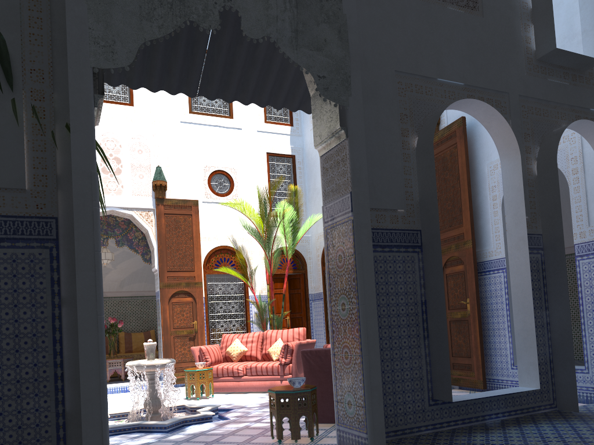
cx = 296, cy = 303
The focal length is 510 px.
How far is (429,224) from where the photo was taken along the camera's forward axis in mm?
2750

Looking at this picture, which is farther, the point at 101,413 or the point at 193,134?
the point at 193,134

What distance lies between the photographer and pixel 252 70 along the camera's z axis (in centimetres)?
302

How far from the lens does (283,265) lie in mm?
7551

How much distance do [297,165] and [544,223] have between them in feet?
16.6

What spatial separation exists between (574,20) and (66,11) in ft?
11.8

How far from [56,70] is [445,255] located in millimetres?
3777

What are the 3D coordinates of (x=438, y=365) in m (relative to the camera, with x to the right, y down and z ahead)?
(0.76, 0.34, 2.72)

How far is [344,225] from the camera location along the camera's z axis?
93.4 inches

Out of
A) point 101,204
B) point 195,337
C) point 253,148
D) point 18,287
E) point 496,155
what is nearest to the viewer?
point 18,287

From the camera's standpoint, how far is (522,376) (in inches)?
119

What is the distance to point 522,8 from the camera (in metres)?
3.29

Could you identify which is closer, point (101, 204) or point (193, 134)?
point (101, 204)

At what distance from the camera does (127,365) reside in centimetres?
415

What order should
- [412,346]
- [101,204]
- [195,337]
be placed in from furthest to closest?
[195,337], [412,346], [101,204]

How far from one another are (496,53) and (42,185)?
275cm

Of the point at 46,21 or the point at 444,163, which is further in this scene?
the point at 444,163

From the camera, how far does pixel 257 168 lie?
24.5 feet

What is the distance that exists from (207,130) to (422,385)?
564cm

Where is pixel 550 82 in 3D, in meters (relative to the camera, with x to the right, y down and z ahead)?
(1.67, -1.45, 3.35)

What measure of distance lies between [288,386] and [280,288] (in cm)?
432

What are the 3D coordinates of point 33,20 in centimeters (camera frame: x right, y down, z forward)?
(-106, -114, 205)

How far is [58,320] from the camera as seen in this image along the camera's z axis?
2009mm
